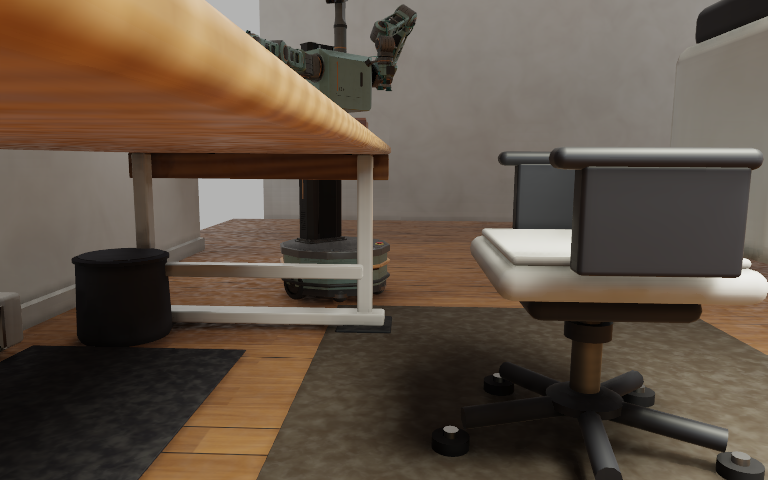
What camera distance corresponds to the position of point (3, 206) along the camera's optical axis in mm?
2200

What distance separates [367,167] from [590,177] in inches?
51.50

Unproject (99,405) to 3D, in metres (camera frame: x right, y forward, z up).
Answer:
(-0.781, 1.555, -0.455)

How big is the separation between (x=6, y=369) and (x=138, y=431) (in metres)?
0.72

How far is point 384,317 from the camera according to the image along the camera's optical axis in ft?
7.70

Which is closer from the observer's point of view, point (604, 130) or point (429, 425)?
point (429, 425)

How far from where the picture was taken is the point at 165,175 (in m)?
2.35

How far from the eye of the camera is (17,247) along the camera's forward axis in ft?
7.49

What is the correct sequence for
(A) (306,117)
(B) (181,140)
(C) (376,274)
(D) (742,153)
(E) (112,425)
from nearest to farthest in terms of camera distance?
(A) (306,117), (B) (181,140), (D) (742,153), (E) (112,425), (C) (376,274)

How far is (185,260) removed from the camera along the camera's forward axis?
150.08 inches

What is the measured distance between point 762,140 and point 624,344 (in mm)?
1172

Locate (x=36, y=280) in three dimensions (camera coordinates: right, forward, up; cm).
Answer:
(-147.5, 240.3, -17.2)

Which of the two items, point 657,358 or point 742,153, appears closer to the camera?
point 742,153

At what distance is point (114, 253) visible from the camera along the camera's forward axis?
2169 mm

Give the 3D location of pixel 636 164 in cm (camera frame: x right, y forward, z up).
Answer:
(43.6, 97.8, 13.0)

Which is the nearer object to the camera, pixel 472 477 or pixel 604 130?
pixel 472 477

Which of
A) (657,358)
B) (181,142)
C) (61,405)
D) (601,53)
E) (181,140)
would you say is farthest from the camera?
(601,53)

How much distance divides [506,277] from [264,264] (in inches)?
51.08

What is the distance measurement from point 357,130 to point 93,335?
174.7 centimetres

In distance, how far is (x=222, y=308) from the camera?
233.8cm

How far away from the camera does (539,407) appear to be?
4.392 feet

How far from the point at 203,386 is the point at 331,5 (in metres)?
5.32

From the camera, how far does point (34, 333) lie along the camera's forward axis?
221.5cm
